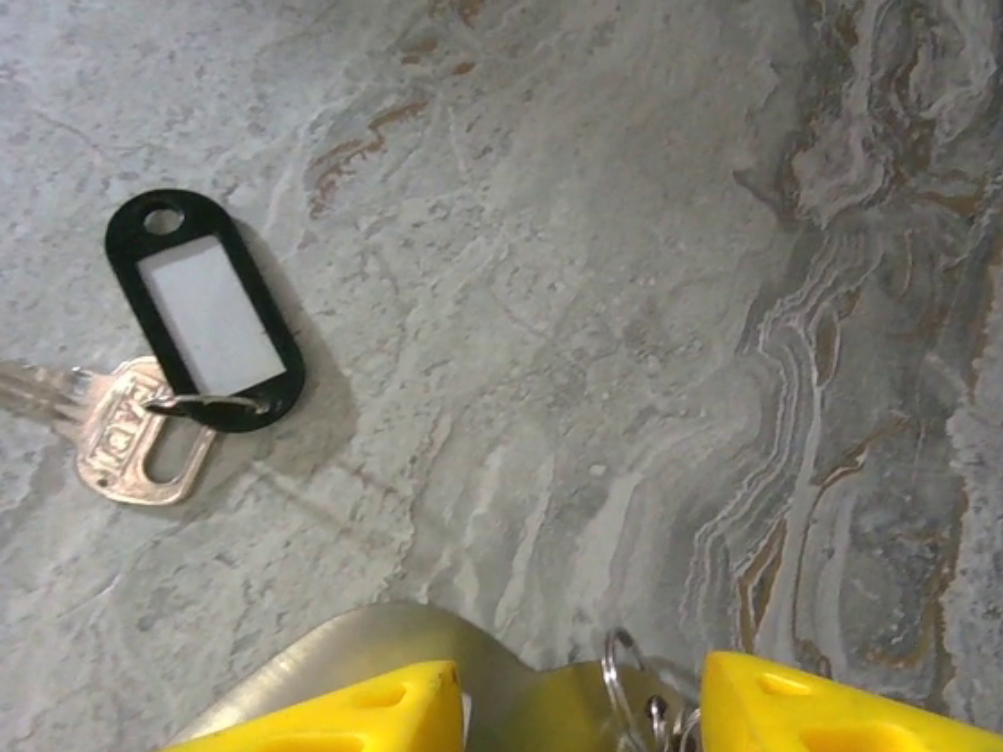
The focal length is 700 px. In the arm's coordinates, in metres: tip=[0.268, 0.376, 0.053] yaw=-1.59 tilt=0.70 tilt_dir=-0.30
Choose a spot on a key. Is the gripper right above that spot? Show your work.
Key: pixel (197, 319)
Where the gripper would land: (540, 666)
Error right in the picture ≈ -0.061 m
Error up in the picture ≈ 0.061 m
Picture right, in the arm's axes = (cos(yaw), sin(yaw)) = (cos(-1.59), sin(-1.59)) = (-0.019, -1.000)
Picture up, in the arm's axes = (-sin(yaw), cos(yaw)) = (1.000, -0.019)
Move = error right · picture right + error up · picture up = -0.061 · (-0.019, -1.000) + 0.061 · (1.000, -0.019) = (0.062, 0.060) m
Target = tip + move = (0.268, 0.376) + (0.062, 0.060) = (0.330, 0.436) m
Length of the move = √(0.062² + 0.060²) = 0.086 m
Lined up (within 0.02 m)? 0.086 ≥ 0.02, so no
